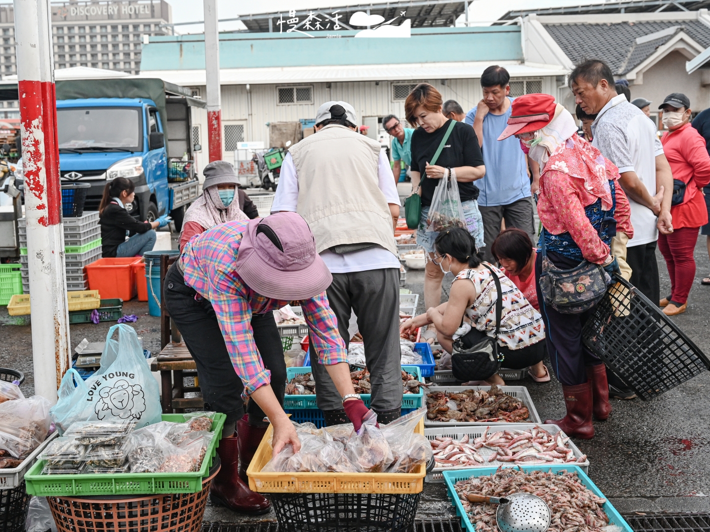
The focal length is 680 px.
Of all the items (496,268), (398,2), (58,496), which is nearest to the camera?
(58,496)

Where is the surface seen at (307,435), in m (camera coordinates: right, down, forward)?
(-0.21, 0.75, 2.98)

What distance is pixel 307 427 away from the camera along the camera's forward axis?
3.13 meters

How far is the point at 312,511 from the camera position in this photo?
9.18 ft

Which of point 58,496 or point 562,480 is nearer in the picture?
point 58,496

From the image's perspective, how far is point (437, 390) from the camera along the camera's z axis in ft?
15.1

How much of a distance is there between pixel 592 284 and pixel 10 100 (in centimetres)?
1385

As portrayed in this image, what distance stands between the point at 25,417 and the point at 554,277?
286cm

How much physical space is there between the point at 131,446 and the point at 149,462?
134 mm

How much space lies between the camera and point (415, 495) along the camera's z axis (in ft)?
8.89

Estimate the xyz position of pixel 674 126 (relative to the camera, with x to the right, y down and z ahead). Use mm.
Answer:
(3346, -1463, 7149)

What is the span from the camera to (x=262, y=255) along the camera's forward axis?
101 inches

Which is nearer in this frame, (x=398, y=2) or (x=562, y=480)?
(x=562, y=480)

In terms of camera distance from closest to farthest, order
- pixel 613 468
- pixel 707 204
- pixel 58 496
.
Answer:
pixel 58 496 < pixel 613 468 < pixel 707 204

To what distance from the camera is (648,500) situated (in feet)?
11.3

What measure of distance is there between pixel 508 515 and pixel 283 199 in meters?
1.89

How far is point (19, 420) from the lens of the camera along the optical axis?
308 centimetres

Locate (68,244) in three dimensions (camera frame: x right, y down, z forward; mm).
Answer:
(-3368, -259, 7907)

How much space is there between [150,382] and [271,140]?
21097 millimetres

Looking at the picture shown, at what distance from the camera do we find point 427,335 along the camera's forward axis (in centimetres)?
564

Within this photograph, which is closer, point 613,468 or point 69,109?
point 613,468

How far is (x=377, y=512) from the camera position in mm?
2724

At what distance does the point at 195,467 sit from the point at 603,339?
2418 mm
